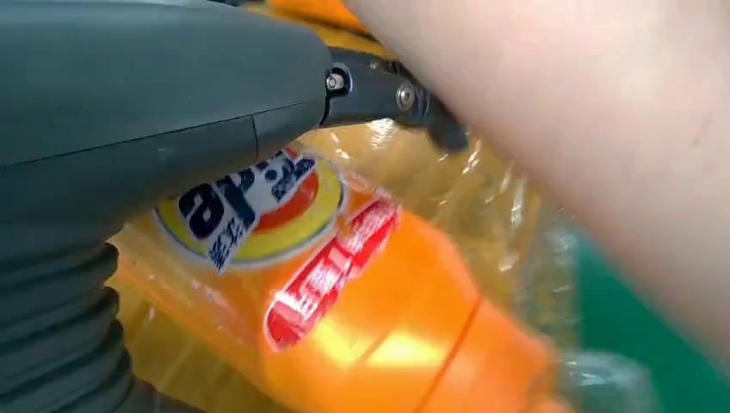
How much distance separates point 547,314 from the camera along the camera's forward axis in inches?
7.60

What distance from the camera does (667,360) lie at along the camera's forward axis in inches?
7.46

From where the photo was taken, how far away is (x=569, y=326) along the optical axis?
192 millimetres

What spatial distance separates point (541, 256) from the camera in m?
0.215

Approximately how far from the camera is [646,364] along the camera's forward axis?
186mm

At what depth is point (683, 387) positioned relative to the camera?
0.182 m

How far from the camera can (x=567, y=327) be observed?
191mm

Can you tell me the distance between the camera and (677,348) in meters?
0.194

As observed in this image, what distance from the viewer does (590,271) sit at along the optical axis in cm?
21.5
